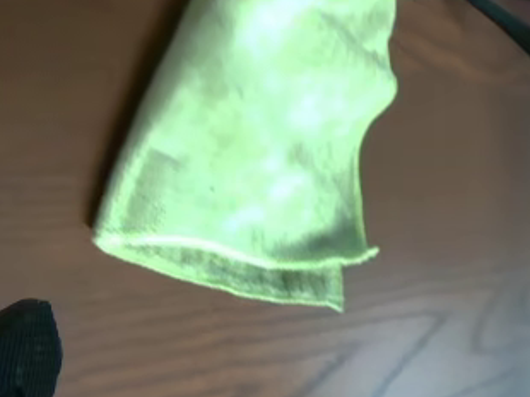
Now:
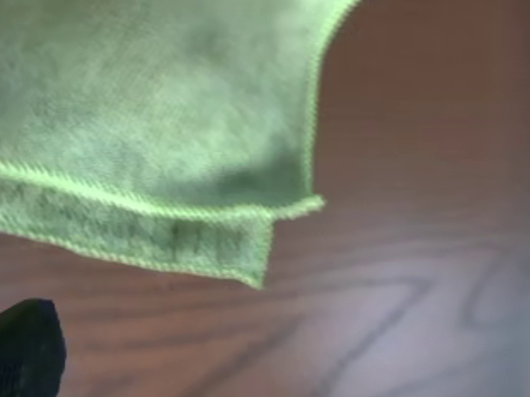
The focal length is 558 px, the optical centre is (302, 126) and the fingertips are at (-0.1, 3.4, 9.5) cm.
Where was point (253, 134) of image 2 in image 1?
[326, 210]
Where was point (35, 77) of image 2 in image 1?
[211, 187]
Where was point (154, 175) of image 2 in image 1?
[271, 242]
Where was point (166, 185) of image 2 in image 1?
[279, 248]
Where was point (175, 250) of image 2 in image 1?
[288, 290]
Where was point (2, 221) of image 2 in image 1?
[194, 276]
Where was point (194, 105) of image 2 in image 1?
[292, 195]
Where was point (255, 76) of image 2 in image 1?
[322, 171]
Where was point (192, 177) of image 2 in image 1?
[292, 242]
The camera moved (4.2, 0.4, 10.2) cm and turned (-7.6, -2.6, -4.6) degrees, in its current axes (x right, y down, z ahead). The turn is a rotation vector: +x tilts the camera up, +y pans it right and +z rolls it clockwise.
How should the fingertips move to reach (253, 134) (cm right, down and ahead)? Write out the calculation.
Same point in image 1: (326, 210)
Lens distortion: small
Without the rotation = (326, 210) rotated by (7.6, 2.6, 4.6) degrees = (347, 138)
Shift in x = 347 − 253 = 94 px
Pixels from centre = 347 − 302 = 45 px
Depth = (focal length × move right − pixels from centre × move ahead) ÷ shift = (558 × 4.2 − 45 × 10.2) ÷ 94 = (2343.6 − 459) ÷ 94 = 1884.6 ÷ 94 = 20.0 cm
Right of the camera = (x − centre x) × depth ÷ focal length = (253 − 302) × 20.0 ÷ 558 = -1.8 cm
Down from the camera = (y − centre y) × depth ÷ focal length = (134 − 126) × 20.0 ÷ 558 = 0.3 cm
Offset = (right, down, depth) − fingertips = (-1.8, 0.3, 20.0) − (-0.1, 3.4, 9.5) = (-1.7, -3.1, 10.5) cm
If I closed now, would that point be between the fingertips? no
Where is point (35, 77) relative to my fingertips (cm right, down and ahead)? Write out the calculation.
Same point in image 1: (211, 187)
Lens distortion: small
Without the rotation = (211, 187) rotated by (7.6, 2.6, 4.6) degrees = (236, 106)
Shift in x = 236 − 35 = 201 px
Pixels from centre = 236 − 302 = -66 px
Depth = (focal length × move right − pixels from centre × move ahead) ÷ shift = (558 × 4.2 − (-66) × 10.2) ÷ 201 = (2343.6 − (-673.2)) ÷ 201 = 3016.8 ÷ 201 = 15.0 cm
Right of the camera = (x − centre x) × depth ÷ focal length = (35 − 302) × 15.0 ÷ 558 = -7.2 cm
Down from the camera = (y − centre y) × depth ÷ focal length = (77 − 126) × 15.0 ÷ 558 = -1.3 cm
Offset = (right, down, depth) − fingertips = (-7.2, -1.3, 15.0) − (-0.1, 3.4, 9.5) = (-7.1, -4.7, 5.5) cm
If I closed now, would that point be between the fingertips? no
